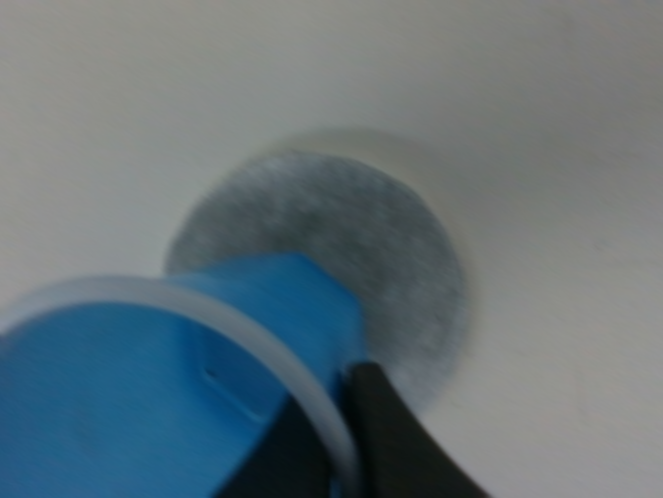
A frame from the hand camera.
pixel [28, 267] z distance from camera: 7.6 inches
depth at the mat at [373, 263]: 7.0 inches
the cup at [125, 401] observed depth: 6.4 inches
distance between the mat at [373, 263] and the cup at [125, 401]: 3.0 inches
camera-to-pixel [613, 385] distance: 6.9 inches
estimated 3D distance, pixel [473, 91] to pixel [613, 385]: 3.5 inches
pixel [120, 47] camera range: 7.4 inches
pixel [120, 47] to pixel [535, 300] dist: 5.6 inches
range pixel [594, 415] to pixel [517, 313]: 1.4 inches
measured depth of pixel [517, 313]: 6.9 inches
